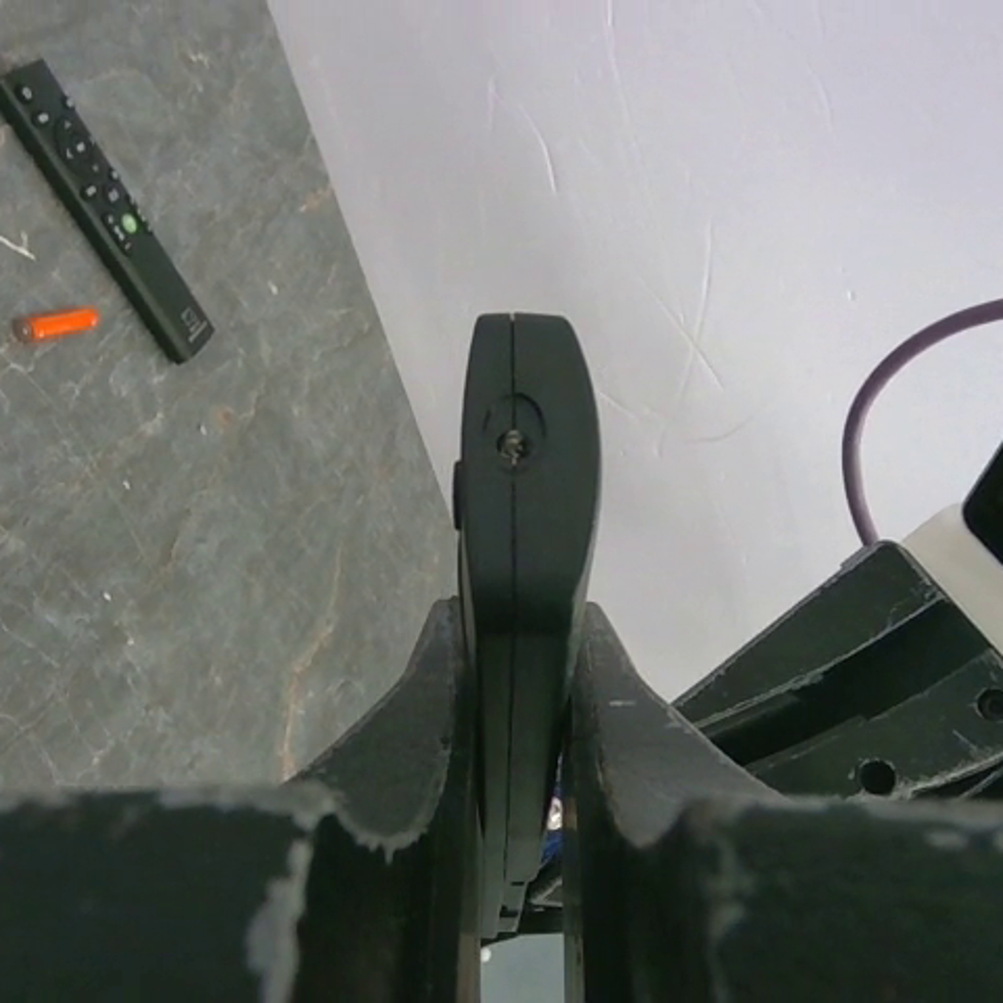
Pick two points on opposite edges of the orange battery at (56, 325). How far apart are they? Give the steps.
Actual size: about 3.8 cm
Edge pixels: (17, 332), (97, 318)
Size in the image = sqrt((97 - 17)^2 + (332 - 318)^2) = 81 px
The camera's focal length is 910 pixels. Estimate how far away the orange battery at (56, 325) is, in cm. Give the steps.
Depth = focal length * actual size / size in the image = 910 * 3.8 / 81 = 42.7 cm
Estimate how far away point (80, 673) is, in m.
0.383
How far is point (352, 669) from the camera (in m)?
0.590
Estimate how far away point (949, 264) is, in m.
0.681
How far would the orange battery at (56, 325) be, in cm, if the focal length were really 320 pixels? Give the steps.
Depth = focal length * actual size / size in the image = 320 * 3.8 / 81 = 15.0 cm
